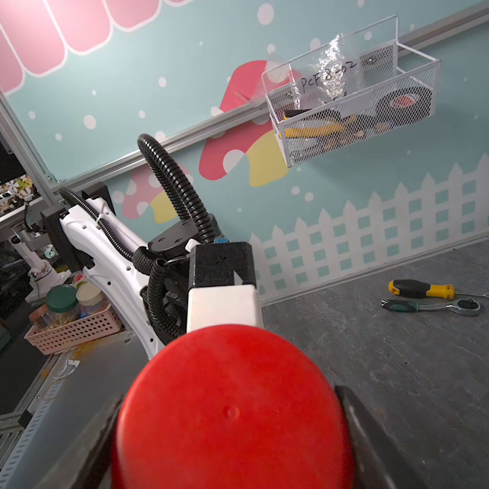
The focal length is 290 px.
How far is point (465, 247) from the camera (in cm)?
65.0
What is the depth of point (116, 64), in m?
0.587
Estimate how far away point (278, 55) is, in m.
0.576
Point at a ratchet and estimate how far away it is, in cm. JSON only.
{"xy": [466, 308], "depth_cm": 52.0}
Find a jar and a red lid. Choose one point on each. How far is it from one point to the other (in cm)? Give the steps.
Jar: at (63, 306), depth ~ 80.9 cm
Red lid: at (234, 446), depth ~ 7.6 cm
Offset across the image ~ 45.7 cm
Depth offset = 80.9 - 7.6 = 73.3 cm
Distance = sqrt(offset across the image**2 + depth offset**2) = sqrt(45.7**2 + 73.3**2) = 86.4 cm
